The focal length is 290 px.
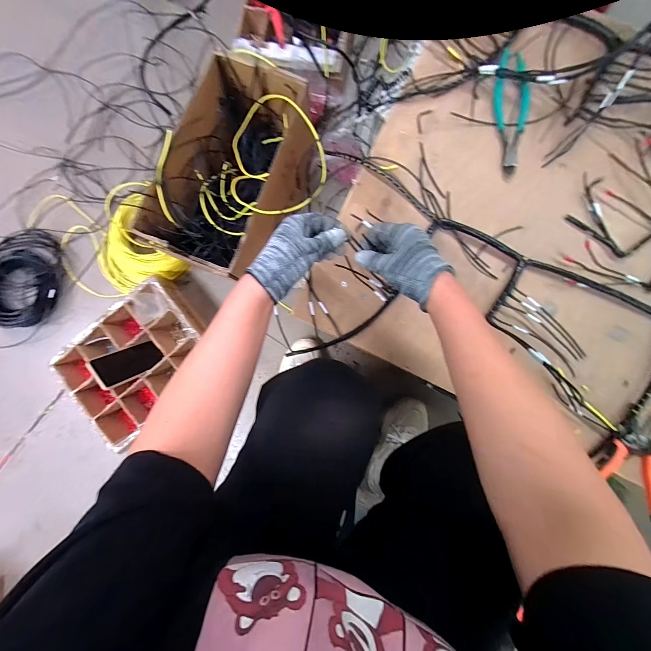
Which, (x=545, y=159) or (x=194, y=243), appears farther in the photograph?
(x=194, y=243)

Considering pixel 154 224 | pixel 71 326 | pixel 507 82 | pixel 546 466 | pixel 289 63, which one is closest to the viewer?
pixel 546 466

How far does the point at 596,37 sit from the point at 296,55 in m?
0.583

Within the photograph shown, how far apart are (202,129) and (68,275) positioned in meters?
0.550

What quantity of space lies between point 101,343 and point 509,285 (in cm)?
90.9

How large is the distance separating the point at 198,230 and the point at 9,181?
3.108 ft

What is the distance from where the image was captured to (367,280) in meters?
0.434

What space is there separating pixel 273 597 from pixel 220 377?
0.604ft

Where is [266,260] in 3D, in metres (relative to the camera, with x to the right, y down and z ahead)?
(-0.067, -0.074, 0.328)

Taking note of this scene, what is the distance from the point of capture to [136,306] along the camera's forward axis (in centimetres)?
68.3

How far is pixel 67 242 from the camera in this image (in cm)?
79.2

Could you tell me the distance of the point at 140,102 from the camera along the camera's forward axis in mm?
806

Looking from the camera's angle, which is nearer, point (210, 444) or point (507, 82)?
point (210, 444)

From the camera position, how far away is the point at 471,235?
1.485 ft

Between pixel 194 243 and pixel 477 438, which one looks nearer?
pixel 477 438

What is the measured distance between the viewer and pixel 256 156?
2.063ft

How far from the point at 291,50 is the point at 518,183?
62.7 centimetres

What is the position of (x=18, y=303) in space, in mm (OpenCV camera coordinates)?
(-835, -59, 780)

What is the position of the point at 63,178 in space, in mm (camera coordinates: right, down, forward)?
(-734, -412, 804)

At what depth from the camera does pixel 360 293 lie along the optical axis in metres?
0.457

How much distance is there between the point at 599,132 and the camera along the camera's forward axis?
44.1 centimetres

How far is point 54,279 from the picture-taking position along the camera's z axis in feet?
2.524

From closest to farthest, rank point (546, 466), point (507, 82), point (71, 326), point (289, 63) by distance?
point (546, 466) → point (507, 82) → point (289, 63) → point (71, 326)
